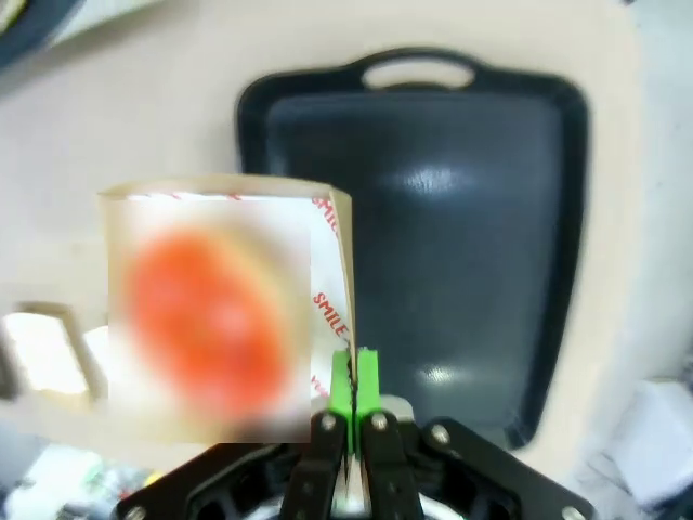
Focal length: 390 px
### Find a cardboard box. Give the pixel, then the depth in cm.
<330, 231>, 14.3 centimetres

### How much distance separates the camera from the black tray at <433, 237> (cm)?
32.7 centimetres

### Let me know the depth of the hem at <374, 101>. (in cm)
Hem not visible

